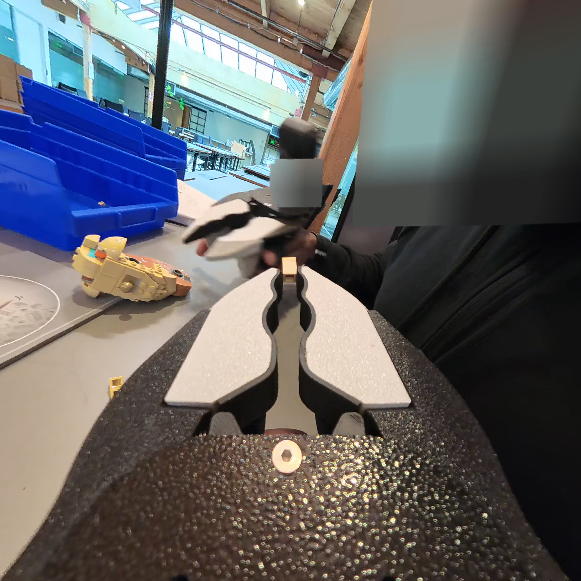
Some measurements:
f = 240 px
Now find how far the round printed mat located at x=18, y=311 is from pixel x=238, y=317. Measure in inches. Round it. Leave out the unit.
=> 9
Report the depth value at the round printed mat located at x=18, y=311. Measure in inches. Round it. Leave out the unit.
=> 8
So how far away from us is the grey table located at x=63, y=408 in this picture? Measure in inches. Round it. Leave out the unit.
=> 6
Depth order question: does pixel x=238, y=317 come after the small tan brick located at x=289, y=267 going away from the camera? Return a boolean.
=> False
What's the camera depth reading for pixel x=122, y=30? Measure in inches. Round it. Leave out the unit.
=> 189
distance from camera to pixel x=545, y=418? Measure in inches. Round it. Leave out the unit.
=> 5
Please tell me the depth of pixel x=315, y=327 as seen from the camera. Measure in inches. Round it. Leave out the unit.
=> 3
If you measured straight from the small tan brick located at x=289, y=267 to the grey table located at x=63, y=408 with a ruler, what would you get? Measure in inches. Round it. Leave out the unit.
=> 6
